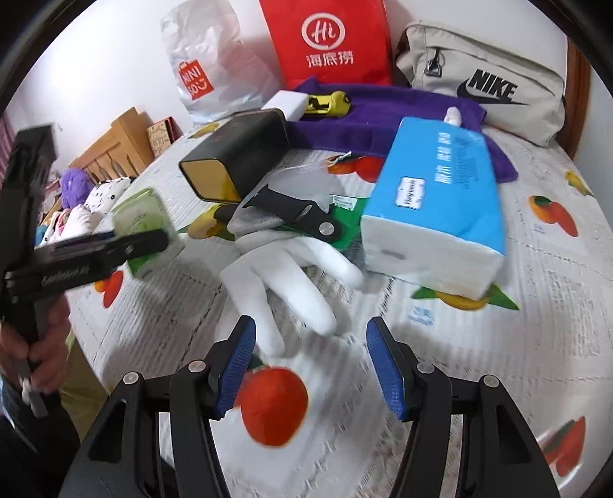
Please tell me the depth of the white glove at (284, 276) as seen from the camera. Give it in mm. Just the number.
155
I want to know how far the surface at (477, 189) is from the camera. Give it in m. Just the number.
0.116
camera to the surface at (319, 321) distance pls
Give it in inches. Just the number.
5.3
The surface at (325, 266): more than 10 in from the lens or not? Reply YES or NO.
NO
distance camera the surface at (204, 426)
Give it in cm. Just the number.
4.9
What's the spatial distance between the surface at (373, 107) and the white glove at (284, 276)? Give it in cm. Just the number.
34.9
